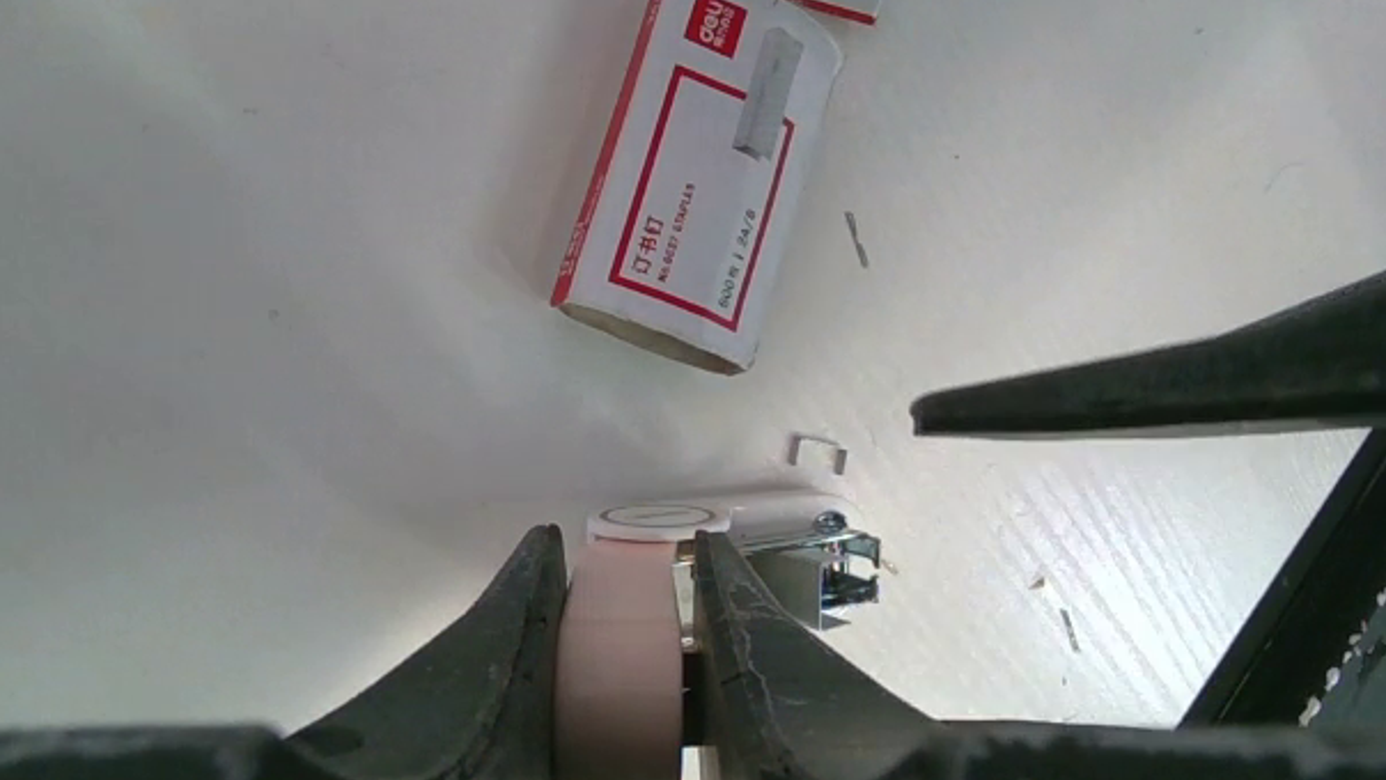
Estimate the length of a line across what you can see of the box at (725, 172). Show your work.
True size ≈ 3.8 cm
Opposite edges: (607, 134), (797, 196)
Size in pixels = √((797 - 607)² + (196 - 134)²) = 200 px
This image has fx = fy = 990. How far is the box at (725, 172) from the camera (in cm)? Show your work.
Distance = focal length × true size / size in pixels = 990 × 3.8 / 200 = 18.8 cm
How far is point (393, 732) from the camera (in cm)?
7.5
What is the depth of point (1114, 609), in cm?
25.4
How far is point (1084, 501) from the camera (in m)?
0.25
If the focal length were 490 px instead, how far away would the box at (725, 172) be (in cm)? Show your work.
Distance = focal length × true size / size in pixels = 490 × 3.8 / 200 = 9.3 cm
